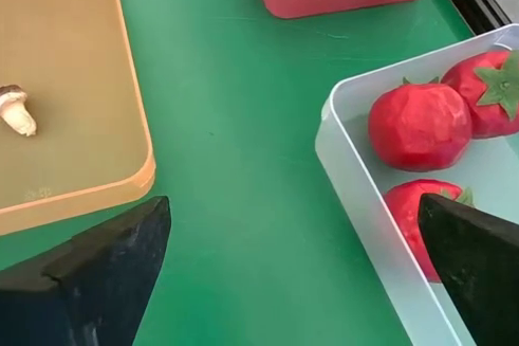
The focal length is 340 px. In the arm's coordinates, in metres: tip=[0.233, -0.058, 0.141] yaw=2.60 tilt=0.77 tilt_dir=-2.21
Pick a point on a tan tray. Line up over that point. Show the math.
Tan tray: at (10, 33)
Spot straight below the gripper: (251, 261)
Error right in the picture ≈ -0.202 m
Error up in the picture ≈ 0.173 m
Picture right, in the arm's axes = (cos(yaw), sin(yaw)) = (cos(2.60), sin(2.60)) = (-0.857, 0.516)
Picture up, in the arm's axes = (-sin(yaw), cos(yaw)) = (-0.516, -0.857)
Move = error right × picture right + error up × picture up = -0.202 × (-0.857, 0.516) + 0.173 × (-0.516, -0.857) = (0.084, -0.252) m
New position = tip + move = (0.233, -0.058) + (0.084, -0.252) = (0.317, -0.310) m
Length of the move = √(0.084² + (-0.252)²) = 0.266 m
Lined up to begin with (within 0.02 m)? 0.266 ≥ 0.02, so no
